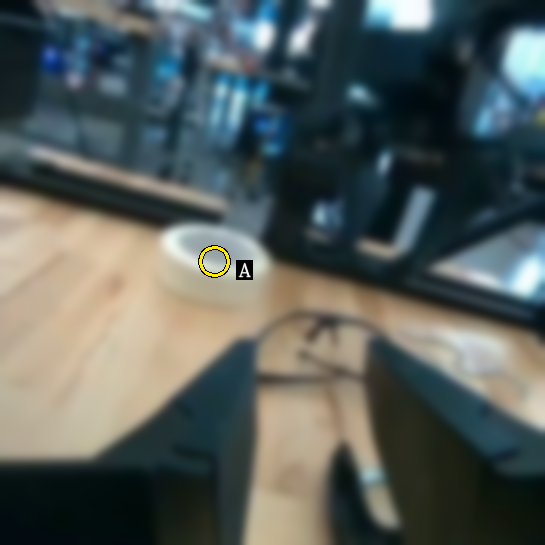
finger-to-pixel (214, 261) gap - 41.3 cm
